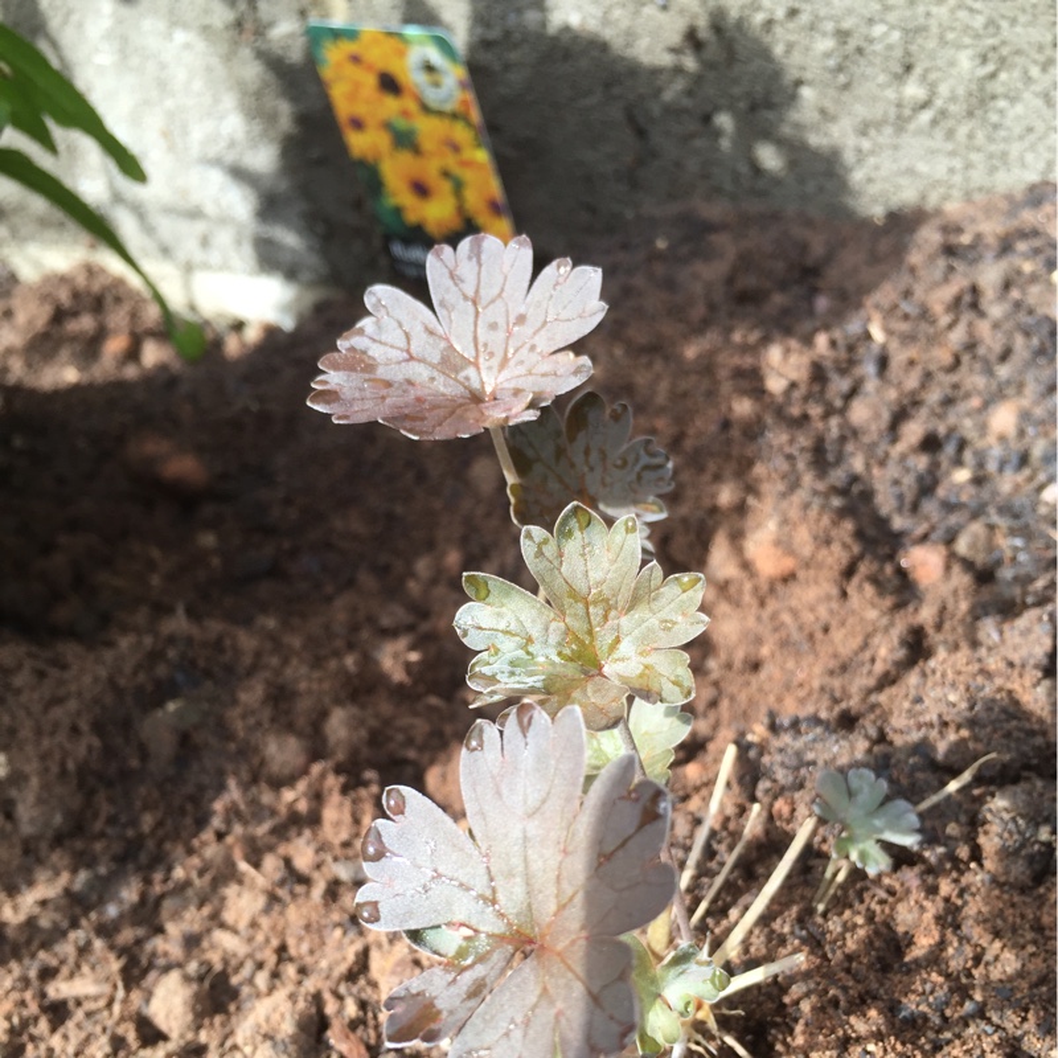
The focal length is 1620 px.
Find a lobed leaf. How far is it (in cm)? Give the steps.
Pixel: (464, 344)
Edges: (308, 402), (599, 286)
Size in pixels = sqrt((599 - 308)^2 + (402 - 286)^2) = 313 px
Real size ≈ 4.3 cm
Distance = focal length * real size / size in pixels = 1620 * 4.3 / 313 = 22.3 cm
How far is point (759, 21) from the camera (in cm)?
32.5
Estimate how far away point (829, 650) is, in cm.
28.5
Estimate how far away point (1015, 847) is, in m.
0.24
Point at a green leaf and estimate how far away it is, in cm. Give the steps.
Pixel: (582, 623)
Edges: (458, 628), (706, 618)
Size in pixels = sqrt((706 - 458)^2 + (628 - 618)^2) = 248 px
Real size ≈ 3.3 cm
Distance = focal length * real size / size in pixels = 1620 * 3.3 / 248 = 21.6 cm
